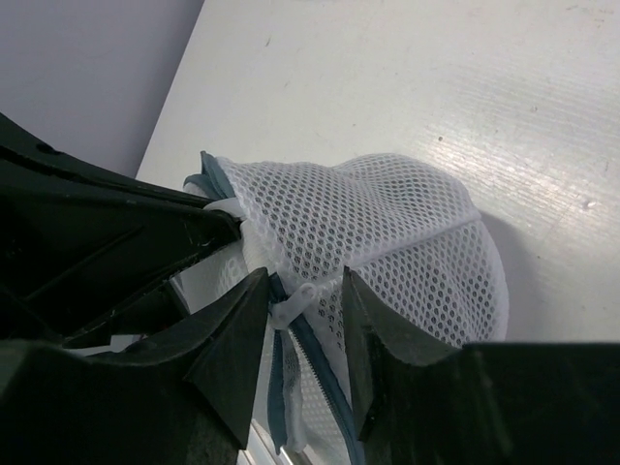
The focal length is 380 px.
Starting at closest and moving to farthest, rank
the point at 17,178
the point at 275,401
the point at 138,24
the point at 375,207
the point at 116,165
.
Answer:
the point at 17,178
the point at 275,401
the point at 375,207
the point at 138,24
the point at 116,165

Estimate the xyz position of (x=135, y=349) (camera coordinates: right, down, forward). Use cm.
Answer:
(-3.6, 2.3, 7.4)

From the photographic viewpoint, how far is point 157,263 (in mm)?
153

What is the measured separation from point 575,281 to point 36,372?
25.1 cm

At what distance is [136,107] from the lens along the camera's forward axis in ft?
2.077

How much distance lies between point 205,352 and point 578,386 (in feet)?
0.200

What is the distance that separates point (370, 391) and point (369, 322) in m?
0.024

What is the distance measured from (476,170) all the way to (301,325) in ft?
0.600

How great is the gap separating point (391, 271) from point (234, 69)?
426 mm

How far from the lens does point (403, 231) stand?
0.583ft

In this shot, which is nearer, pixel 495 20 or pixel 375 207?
pixel 375 207

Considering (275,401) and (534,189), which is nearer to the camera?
(275,401)

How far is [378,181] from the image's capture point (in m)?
0.205

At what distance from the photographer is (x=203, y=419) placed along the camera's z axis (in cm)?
7.1

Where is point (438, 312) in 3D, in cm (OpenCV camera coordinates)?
(5.5, 3.8, 17.4)

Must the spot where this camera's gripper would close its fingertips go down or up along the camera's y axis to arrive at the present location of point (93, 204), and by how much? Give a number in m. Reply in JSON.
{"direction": "up", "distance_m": 0.028}

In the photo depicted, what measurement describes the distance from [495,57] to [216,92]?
372mm

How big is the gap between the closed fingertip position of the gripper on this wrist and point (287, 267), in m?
0.008

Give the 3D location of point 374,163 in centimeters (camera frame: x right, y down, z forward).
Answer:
(3.2, -3.8, 21.8)

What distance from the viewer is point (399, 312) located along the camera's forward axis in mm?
165

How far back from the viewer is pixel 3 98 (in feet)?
1.726

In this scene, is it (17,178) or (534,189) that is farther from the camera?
(534,189)

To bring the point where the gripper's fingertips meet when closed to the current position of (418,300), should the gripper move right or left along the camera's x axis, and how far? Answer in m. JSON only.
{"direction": "right", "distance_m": 0.051}

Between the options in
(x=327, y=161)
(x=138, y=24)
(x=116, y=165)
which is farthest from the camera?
(x=116, y=165)

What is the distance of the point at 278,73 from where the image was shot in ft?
1.421

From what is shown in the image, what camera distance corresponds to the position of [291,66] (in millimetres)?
420

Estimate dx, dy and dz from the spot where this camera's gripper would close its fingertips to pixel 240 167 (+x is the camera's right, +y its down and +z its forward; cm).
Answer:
(-2.9, -4.7, 2.1)
